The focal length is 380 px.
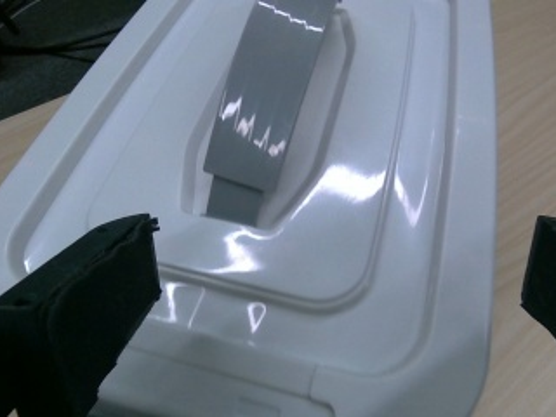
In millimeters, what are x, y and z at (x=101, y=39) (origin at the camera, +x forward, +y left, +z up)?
(1494, 674, 651)

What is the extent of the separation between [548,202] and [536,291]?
0.235 metres

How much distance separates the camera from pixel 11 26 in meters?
1.406

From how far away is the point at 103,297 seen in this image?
71mm

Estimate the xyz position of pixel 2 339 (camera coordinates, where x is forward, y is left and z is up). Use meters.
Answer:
(0.059, 0.041, -0.020)

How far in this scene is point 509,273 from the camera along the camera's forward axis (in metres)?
0.240

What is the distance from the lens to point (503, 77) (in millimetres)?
333

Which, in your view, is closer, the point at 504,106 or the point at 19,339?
the point at 19,339

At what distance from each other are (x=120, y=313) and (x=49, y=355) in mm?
17

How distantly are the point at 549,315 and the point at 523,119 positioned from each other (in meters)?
0.293

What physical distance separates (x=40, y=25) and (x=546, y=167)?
6.143 feet

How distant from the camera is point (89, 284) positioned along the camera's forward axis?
6.8 centimetres

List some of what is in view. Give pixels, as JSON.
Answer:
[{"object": "glossy white box lid", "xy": [285, 174]}, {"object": "grey handle", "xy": [273, 96]}]

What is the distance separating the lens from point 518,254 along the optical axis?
246 millimetres

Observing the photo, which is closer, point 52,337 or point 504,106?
point 52,337

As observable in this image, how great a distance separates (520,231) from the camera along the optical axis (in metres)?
0.254

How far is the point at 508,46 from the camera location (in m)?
0.354
